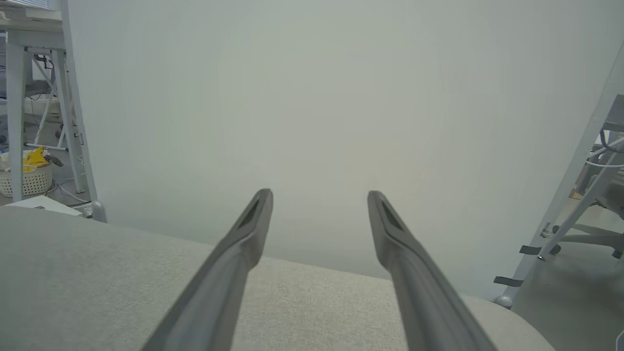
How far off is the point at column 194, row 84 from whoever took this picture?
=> ~545 millimetres
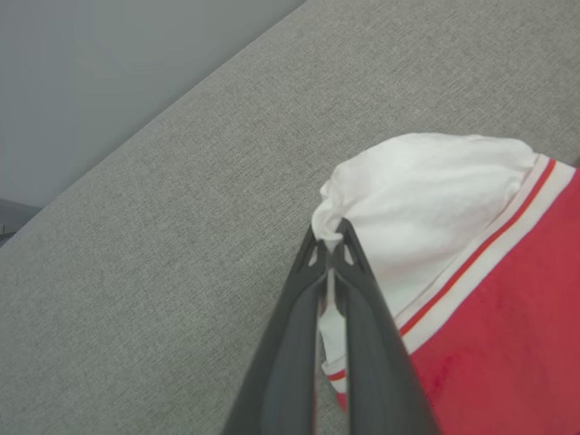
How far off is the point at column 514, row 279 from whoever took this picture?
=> ~141 millimetres
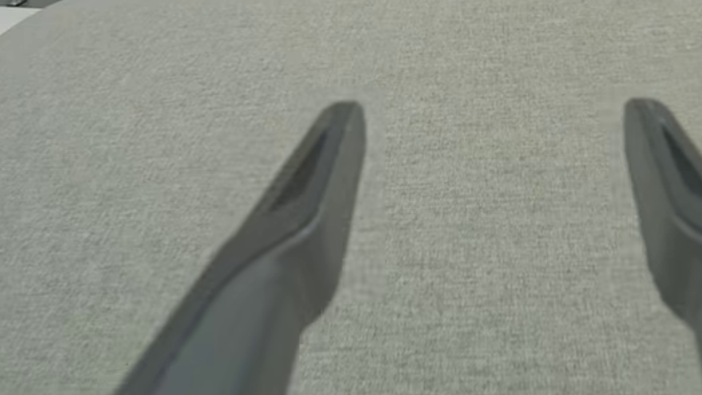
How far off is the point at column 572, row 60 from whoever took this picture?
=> ~283 millimetres
